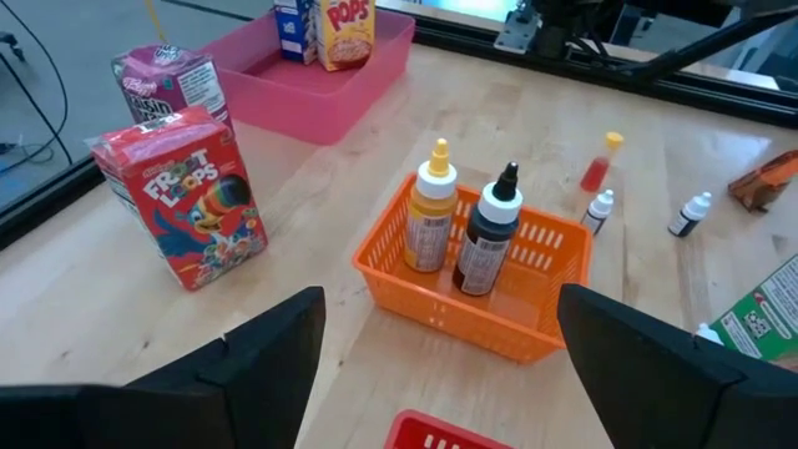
Q1. Would you need to slide right to line up with the orange plastic basket at [480, 293]? True or false?
A1. True.

Q2. How far forward along the gripper's axis does the orange plastic basket at [480, 293] sit relative to the gripper's fingertips, in mm? No need to be exact. Just the number.
A2. 189

